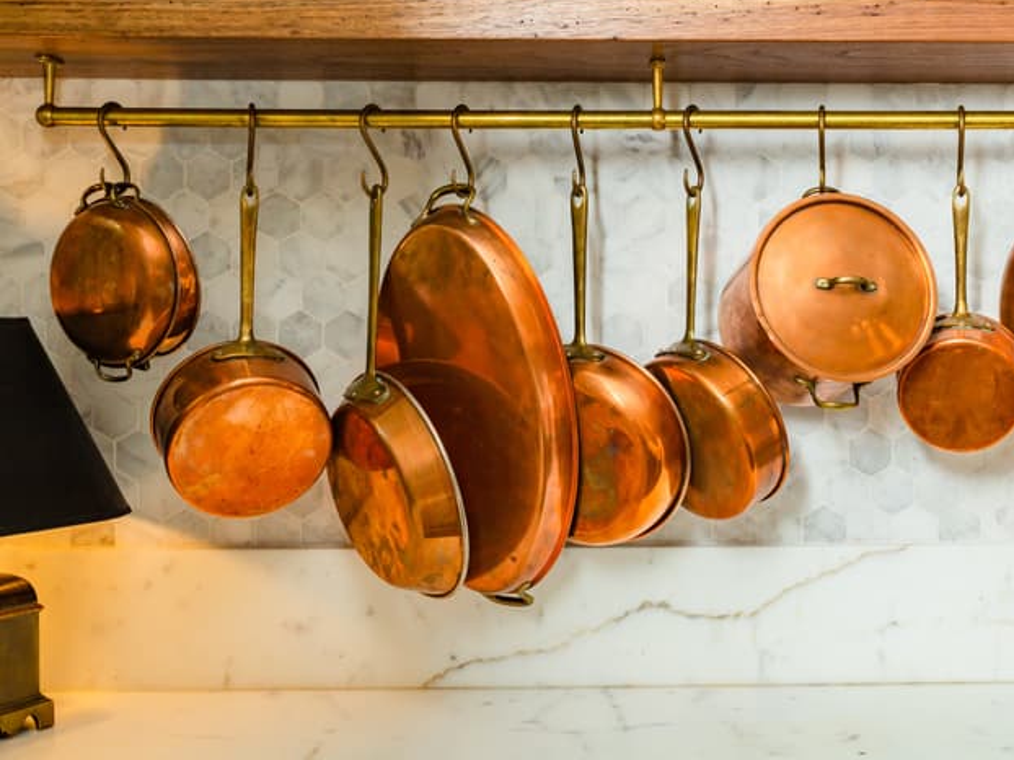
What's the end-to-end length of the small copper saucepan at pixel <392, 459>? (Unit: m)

0.43 meters

